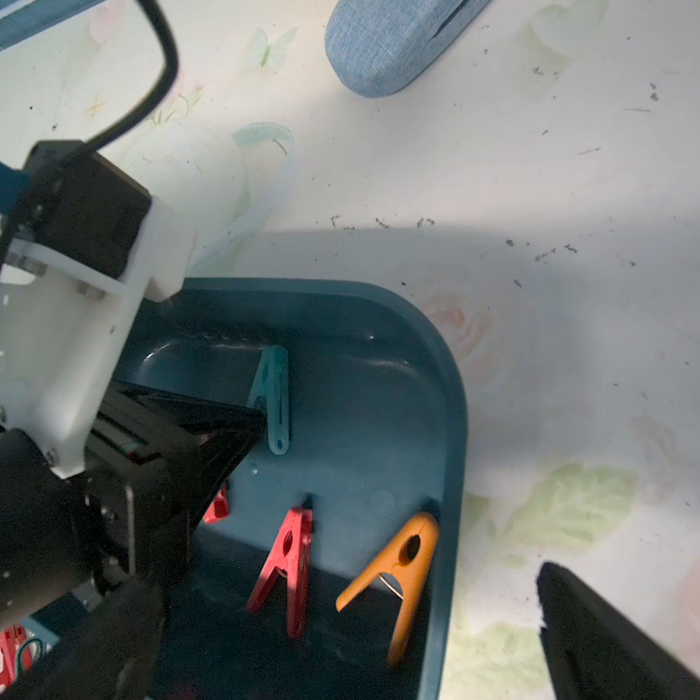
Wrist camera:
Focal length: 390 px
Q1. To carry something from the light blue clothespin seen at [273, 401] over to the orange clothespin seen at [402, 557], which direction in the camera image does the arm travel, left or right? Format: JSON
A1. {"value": "right"}

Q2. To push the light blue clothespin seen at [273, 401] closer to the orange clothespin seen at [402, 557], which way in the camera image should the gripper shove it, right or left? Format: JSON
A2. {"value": "right"}

